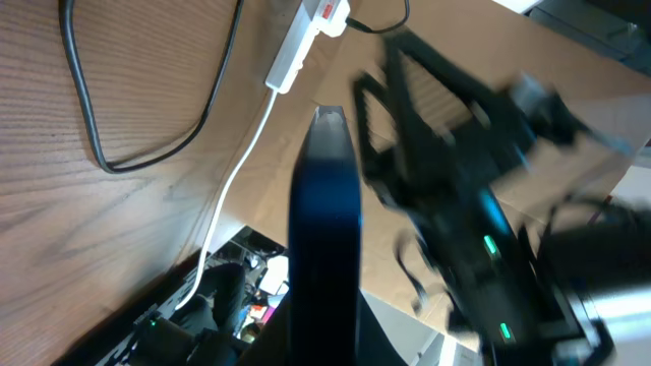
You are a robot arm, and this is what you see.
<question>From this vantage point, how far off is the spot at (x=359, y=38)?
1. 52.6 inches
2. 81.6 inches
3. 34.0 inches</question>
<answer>3. 34.0 inches</answer>
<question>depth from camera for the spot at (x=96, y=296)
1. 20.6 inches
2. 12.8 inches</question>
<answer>2. 12.8 inches</answer>
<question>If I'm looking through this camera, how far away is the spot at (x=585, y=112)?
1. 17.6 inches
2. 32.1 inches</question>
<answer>2. 32.1 inches</answer>
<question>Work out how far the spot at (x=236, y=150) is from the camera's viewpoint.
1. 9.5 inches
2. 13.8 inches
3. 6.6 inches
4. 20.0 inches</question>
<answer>4. 20.0 inches</answer>
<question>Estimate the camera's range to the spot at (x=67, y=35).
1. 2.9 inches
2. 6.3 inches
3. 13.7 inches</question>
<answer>2. 6.3 inches</answer>
